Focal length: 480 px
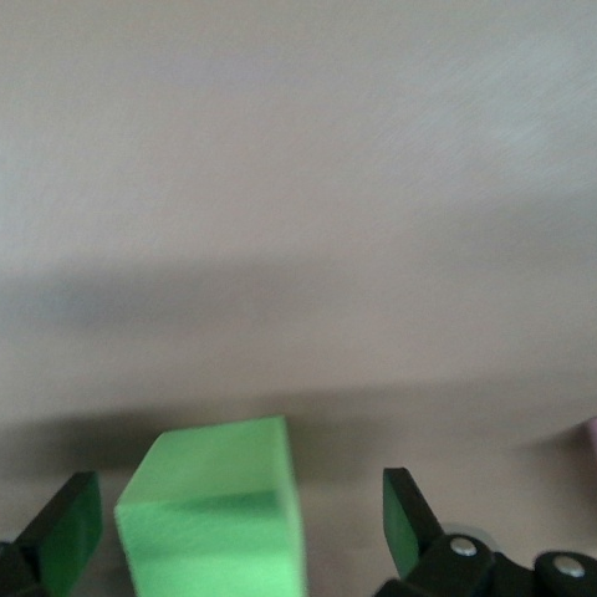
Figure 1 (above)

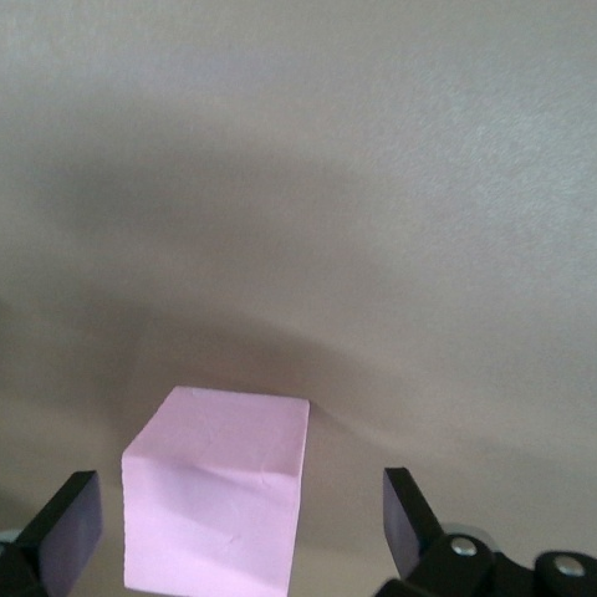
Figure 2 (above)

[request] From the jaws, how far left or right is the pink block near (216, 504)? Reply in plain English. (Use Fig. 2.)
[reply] 0.8 centimetres left to line up with the pink block near (216, 504).
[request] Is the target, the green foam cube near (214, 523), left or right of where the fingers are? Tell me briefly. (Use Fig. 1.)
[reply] Confirmed: left.
